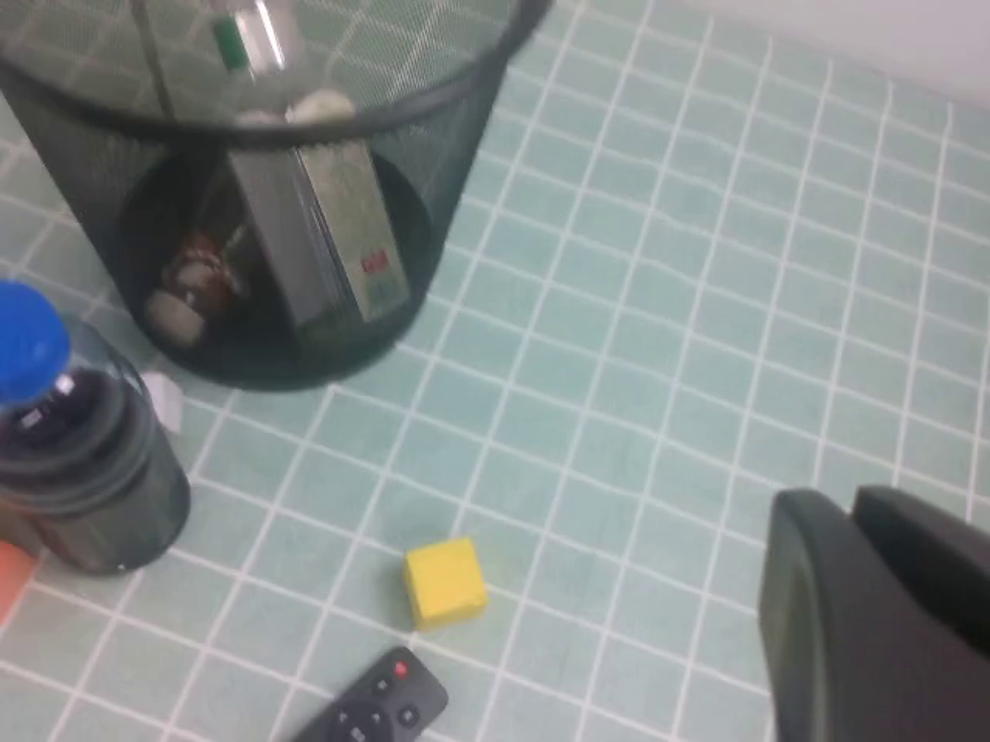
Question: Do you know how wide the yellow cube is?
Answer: In reality, the yellow cube is 38 mm wide.

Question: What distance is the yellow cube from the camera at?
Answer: Measured from the camera, the yellow cube is 487 mm away.

